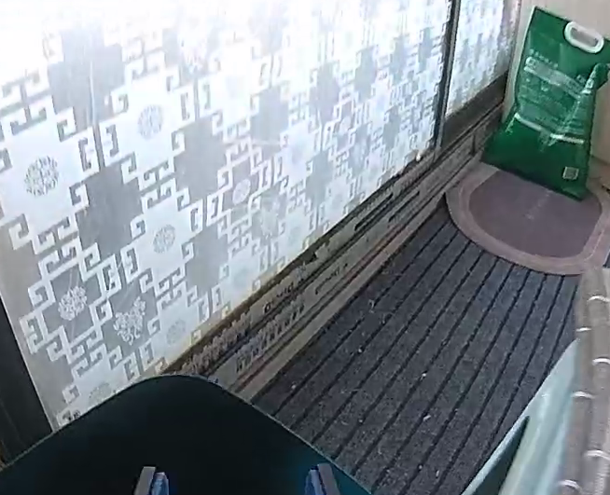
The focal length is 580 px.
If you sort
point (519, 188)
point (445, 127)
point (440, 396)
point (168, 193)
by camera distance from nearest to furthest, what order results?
point (168, 193) → point (440, 396) → point (445, 127) → point (519, 188)

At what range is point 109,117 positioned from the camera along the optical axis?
40.8 cm

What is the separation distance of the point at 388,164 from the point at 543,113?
1.874 feet

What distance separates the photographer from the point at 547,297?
3.181ft

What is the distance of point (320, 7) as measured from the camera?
601 mm

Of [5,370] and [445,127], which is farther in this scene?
[445,127]

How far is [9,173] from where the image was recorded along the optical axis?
347 millimetres

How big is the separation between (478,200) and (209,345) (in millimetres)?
779

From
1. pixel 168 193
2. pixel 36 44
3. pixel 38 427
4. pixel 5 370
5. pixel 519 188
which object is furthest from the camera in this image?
pixel 519 188

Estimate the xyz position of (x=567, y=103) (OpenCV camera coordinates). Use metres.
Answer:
(0.623, -0.354, 1.232)

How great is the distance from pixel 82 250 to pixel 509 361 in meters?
0.657

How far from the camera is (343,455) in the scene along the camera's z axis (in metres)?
0.679

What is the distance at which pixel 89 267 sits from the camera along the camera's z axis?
444 mm

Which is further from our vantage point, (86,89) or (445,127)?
(445,127)

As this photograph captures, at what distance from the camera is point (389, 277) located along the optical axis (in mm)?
980

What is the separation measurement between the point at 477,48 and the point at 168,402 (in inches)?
46.33

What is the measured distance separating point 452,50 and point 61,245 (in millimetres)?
841

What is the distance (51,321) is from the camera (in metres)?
0.425

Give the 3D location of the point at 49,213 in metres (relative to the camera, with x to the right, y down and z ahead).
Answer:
(-0.184, -0.029, 0.388)

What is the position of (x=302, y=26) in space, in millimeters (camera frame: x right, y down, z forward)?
(2, -238, 585)

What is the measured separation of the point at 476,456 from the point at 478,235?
52.9 centimetres

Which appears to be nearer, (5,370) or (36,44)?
(36,44)

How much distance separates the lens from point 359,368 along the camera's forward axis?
0.803 m
